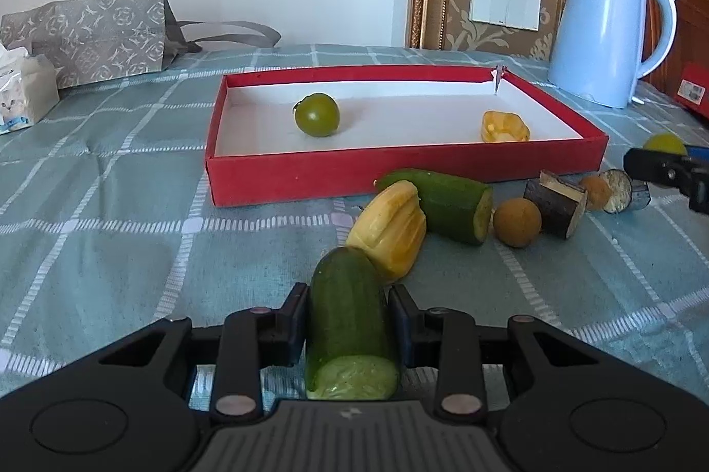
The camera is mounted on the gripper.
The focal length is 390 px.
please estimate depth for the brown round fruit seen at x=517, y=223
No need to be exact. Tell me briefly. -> It's 201 millimeters away.
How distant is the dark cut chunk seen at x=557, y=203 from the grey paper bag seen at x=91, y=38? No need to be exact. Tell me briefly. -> It comes to 581 millimeters.
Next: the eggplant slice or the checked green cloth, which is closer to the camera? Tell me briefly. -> Pretty sure it's the checked green cloth.
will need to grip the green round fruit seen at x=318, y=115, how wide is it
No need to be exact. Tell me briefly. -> 36 millimeters or so.
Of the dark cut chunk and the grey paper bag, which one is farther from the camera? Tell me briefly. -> the grey paper bag
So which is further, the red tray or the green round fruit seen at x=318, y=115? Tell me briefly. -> The green round fruit is deeper.
